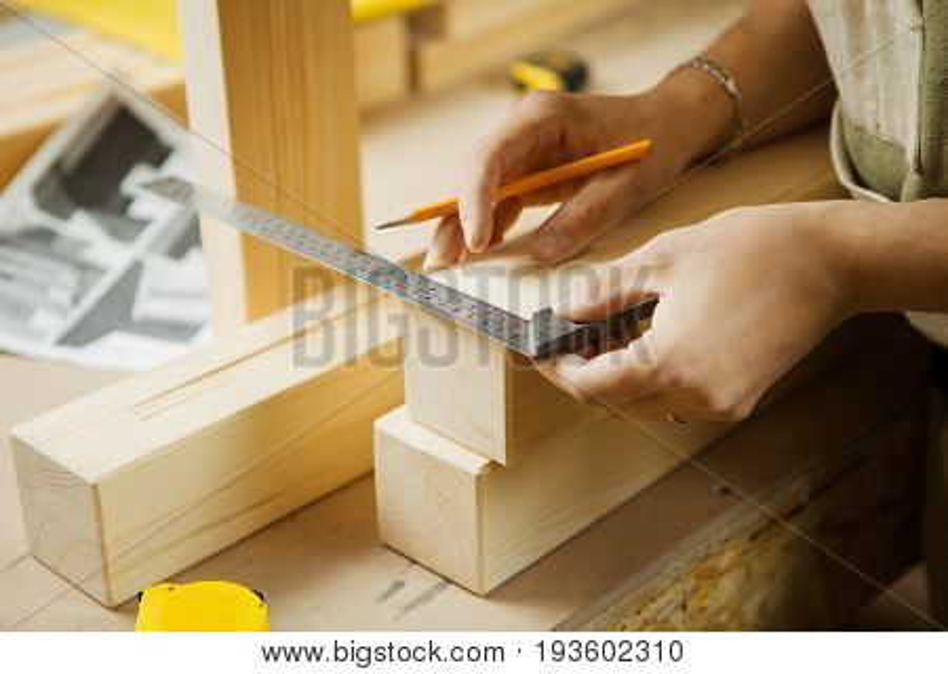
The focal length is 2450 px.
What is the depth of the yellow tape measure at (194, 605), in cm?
113.6
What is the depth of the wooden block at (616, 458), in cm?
123.0
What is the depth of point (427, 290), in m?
1.175
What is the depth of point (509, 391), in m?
1.193
